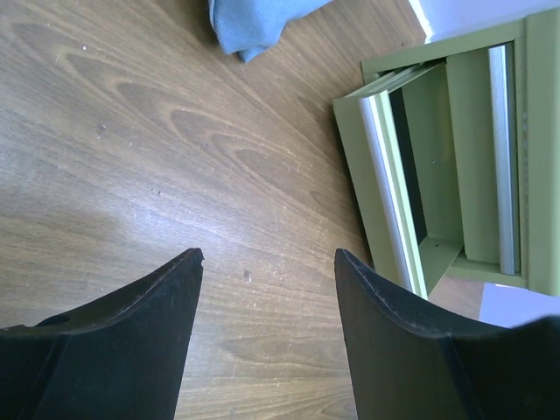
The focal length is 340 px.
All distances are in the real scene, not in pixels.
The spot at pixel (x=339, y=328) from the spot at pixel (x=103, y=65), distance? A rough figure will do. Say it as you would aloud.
thirty-three centimetres
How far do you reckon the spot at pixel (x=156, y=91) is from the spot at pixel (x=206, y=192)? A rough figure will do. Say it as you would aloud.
seven centimetres
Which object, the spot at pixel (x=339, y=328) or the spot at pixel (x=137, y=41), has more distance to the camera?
the spot at pixel (x=339, y=328)
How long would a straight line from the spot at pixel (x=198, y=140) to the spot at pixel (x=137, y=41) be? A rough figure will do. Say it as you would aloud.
seven centimetres
